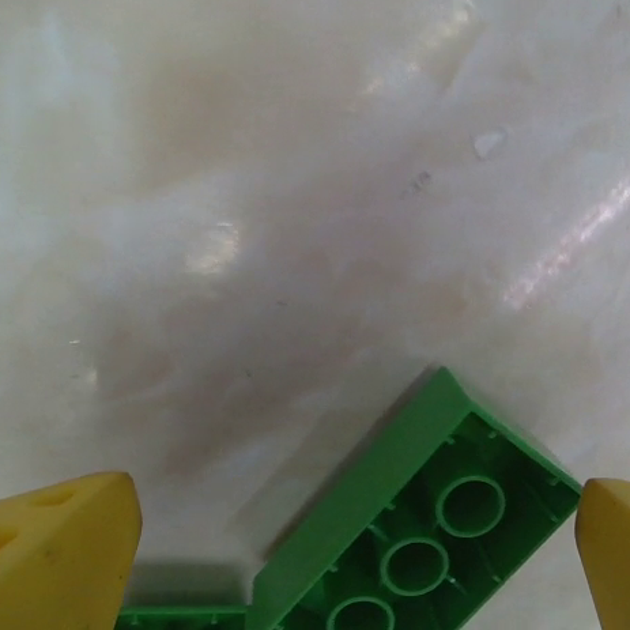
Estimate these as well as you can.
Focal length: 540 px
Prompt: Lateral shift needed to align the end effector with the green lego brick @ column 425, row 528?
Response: It comes to 1.3 cm to the right.

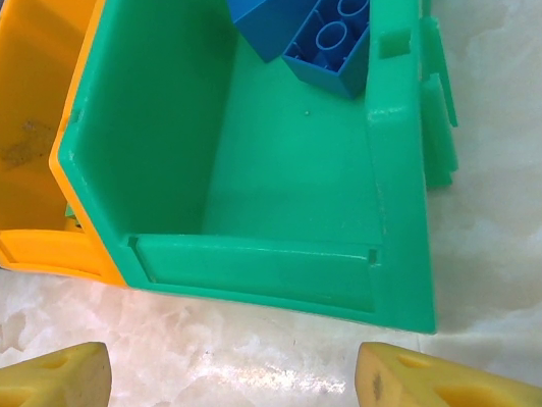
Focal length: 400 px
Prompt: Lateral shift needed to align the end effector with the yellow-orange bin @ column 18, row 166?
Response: It comes to 13.1 cm to the left.

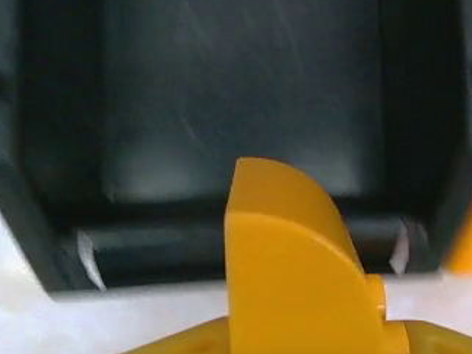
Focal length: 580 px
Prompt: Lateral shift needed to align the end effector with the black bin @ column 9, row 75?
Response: It comes to 6.8 cm to the left.

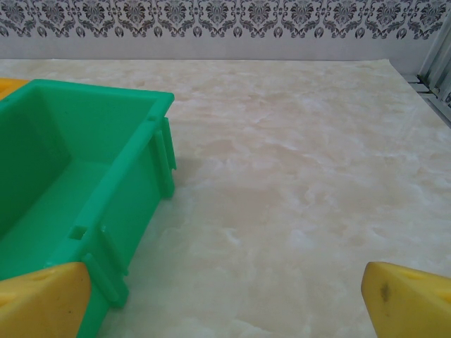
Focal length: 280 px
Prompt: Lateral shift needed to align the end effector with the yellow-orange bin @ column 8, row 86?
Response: It comes to 17.1 cm to the left.

